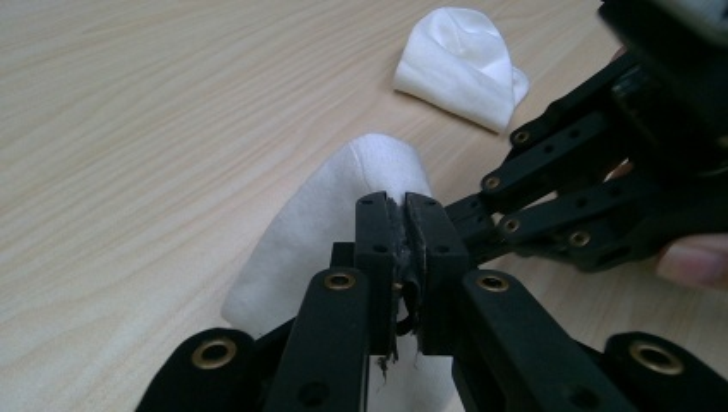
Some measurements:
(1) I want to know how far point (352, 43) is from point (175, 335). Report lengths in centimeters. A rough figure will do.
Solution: 24
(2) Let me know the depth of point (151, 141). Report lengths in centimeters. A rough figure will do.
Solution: 21
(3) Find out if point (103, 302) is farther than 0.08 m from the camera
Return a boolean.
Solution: True
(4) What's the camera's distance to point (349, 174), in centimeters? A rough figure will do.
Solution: 12
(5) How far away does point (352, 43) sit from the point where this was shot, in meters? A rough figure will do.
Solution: 0.29
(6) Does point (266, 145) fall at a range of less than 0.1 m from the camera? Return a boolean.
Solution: False
